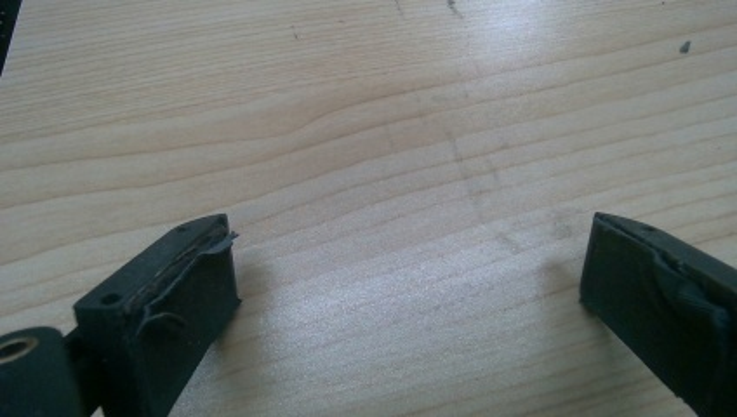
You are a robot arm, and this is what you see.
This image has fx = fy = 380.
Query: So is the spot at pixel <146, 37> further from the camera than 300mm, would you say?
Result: No.
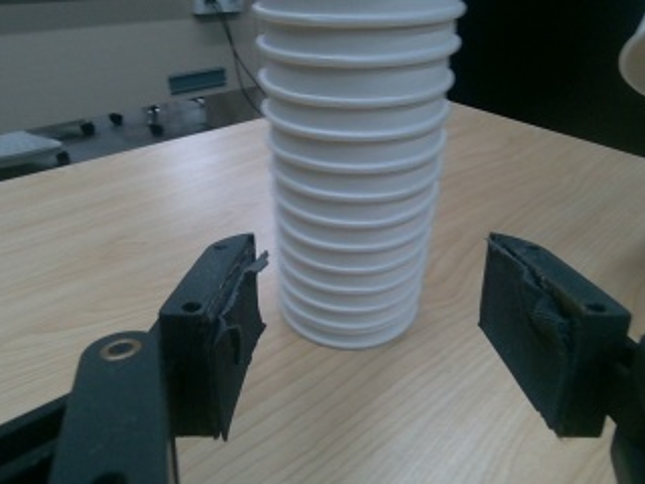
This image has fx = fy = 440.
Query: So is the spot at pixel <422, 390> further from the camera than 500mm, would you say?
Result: No.
